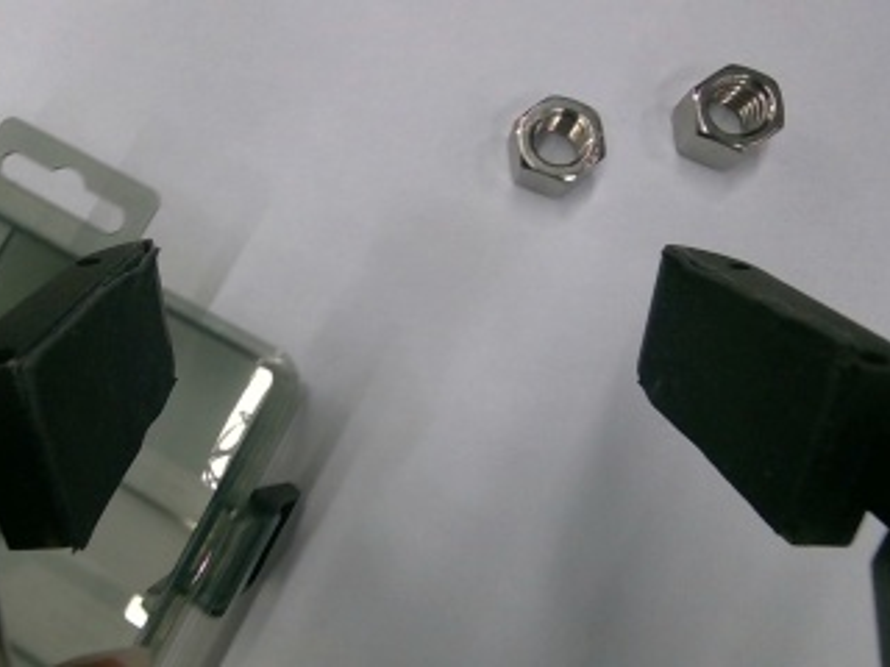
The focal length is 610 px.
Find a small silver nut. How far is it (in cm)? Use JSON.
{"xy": [563, 118], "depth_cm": 15.0}
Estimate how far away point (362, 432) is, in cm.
15.3
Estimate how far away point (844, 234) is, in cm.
15.1
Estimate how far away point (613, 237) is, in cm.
15.4
